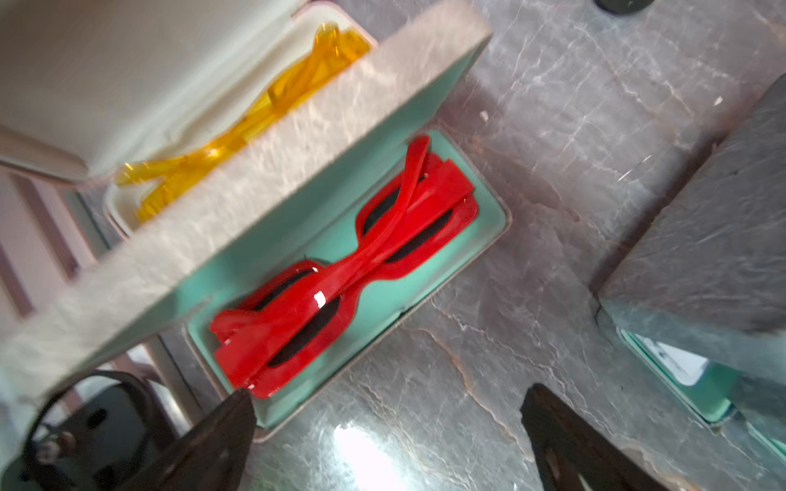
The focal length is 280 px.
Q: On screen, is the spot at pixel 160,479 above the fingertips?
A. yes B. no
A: B. no
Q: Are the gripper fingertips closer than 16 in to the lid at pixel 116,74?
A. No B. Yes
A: B. Yes
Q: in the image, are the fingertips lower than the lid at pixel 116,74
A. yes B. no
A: A. yes
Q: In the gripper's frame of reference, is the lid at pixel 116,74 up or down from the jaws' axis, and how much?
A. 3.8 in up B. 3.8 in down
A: A. 3.8 in up
